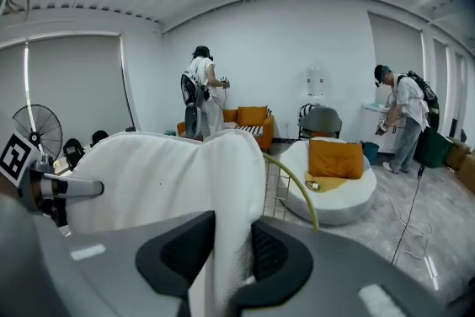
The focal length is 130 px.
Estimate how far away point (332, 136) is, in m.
1.211
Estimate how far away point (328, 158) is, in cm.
101.0
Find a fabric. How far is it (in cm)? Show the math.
Pixel: (250, 116)
Endpoints: (238, 117), (266, 116)
Span in pixels = √((266 − 238)² + (117 − 116)²) = 28 px
Real span ≈ 48.9 cm
Distance = focal length × real span ÷ span in pixels = 130 × 48.9 ÷ 28 = 227.0 cm
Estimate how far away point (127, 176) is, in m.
0.161
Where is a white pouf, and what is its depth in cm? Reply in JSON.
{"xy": [339, 206], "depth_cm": 68.5}
